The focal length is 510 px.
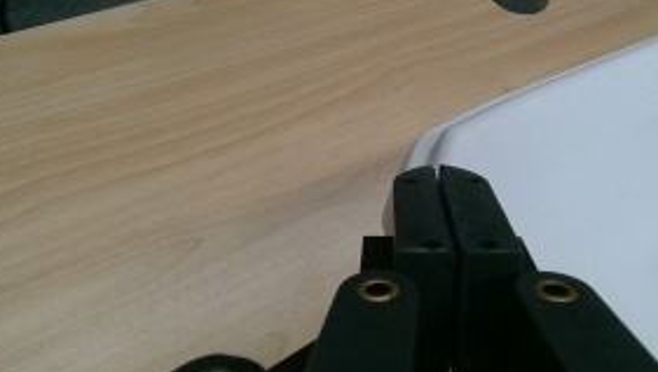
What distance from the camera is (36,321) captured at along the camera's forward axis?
0.248 metres

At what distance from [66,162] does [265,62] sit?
0.125 m

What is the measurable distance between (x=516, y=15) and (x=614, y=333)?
34.4 centimetres

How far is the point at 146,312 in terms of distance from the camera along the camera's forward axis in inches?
9.86

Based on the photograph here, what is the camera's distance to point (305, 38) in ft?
1.105

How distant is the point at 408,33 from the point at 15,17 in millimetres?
1149

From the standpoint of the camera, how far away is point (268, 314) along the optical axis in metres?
0.251

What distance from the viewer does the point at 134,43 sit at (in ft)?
1.075

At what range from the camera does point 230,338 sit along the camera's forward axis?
0.805 ft

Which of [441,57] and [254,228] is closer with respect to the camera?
[254,228]

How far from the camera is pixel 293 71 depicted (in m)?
0.323

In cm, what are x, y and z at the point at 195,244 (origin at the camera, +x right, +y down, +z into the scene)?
(-6.7, 3.0, 26.7)

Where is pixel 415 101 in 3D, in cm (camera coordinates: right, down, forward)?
(5.5, -5.3, 31.5)

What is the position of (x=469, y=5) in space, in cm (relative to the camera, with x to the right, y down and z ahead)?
(10.2, -13.1, 35.7)

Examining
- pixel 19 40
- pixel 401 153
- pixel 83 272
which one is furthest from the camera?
pixel 19 40

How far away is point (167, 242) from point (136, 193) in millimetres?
34

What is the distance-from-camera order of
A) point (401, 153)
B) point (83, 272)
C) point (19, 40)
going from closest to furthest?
1. point (83, 272)
2. point (401, 153)
3. point (19, 40)

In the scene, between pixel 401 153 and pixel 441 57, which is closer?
pixel 401 153

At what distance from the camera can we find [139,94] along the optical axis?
0.310 meters

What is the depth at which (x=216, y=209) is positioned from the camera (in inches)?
10.90

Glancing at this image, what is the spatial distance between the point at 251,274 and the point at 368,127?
0.110 meters

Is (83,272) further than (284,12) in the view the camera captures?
No

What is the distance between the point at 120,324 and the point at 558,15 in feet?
1.129
